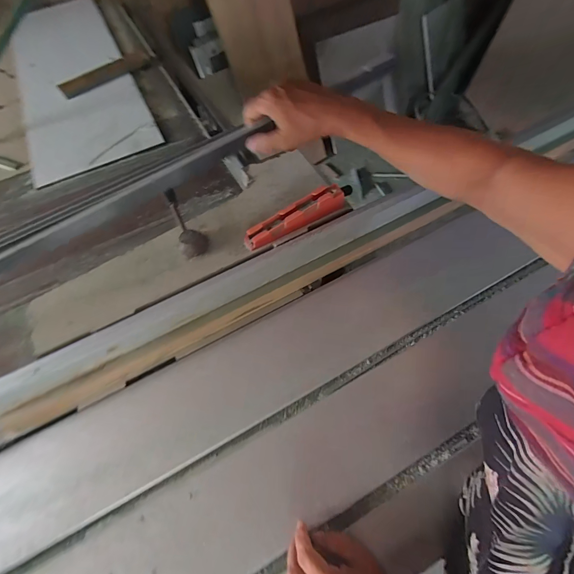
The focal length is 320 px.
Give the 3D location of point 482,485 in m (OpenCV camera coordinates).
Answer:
(0.210, 0.213, 0.364)

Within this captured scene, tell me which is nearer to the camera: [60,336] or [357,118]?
[357,118]

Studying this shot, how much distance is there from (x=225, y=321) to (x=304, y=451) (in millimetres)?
222

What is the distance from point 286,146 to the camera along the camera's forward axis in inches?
15.71

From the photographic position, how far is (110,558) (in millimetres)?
402

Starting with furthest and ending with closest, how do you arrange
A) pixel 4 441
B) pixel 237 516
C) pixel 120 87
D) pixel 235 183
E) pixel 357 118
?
pixel 120 87 → pixel 235 183 → pixel 4 441 → pixel 237 516 → pixel 357 118

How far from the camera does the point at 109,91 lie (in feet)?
2.728

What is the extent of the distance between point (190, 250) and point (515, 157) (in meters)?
0.449

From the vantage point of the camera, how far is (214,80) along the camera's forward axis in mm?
1351

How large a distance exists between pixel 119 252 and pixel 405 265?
1.765 feet

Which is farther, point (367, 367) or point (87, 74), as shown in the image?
point (87, 74)

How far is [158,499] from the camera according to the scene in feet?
1.413

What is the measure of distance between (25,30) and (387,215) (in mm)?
1141

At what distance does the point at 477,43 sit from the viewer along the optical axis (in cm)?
159.8

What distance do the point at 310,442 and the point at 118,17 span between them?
132.6 cm

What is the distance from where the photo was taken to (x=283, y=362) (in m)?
0.540

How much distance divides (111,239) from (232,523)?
523 millimetres

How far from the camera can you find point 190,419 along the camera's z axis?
474 millimetres

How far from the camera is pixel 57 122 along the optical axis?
2.638 feet

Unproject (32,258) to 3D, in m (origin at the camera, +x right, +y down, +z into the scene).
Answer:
(-0.483, -0.056, 0.598)

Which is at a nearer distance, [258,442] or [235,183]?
[258,442]

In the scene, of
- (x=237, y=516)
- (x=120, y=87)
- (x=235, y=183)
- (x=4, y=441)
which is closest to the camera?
(x=237, y=516)

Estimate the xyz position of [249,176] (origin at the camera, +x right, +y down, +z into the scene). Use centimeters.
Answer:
(-7.6, -22.1, 63.2)
